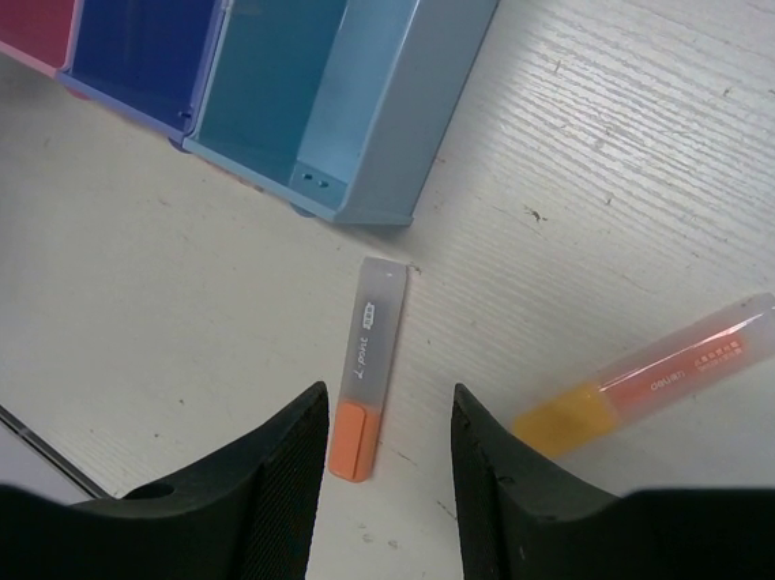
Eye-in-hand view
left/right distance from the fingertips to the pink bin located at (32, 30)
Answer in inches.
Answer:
About 7.4 in to the left, I think.
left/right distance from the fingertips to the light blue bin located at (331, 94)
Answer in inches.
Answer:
About 1.3 in to the left, I think.
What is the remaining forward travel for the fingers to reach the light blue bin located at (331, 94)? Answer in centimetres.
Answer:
17.2 cm from the fingertips.
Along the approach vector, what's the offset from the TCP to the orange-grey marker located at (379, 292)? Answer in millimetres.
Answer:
97 mm ahead.
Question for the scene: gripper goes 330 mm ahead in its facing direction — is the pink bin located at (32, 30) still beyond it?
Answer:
nope
